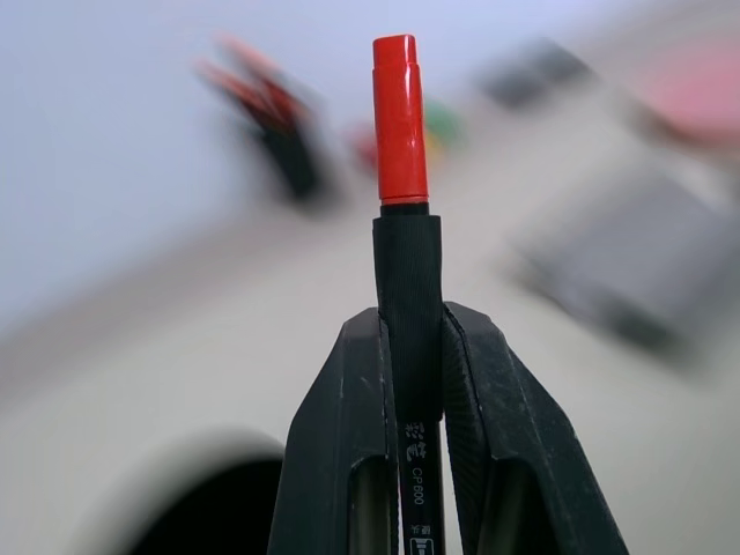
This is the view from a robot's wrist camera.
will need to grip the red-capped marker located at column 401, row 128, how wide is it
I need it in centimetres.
1.0 cm
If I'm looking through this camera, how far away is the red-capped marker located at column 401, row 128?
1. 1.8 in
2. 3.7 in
2
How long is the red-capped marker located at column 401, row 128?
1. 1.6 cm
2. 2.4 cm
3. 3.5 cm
3
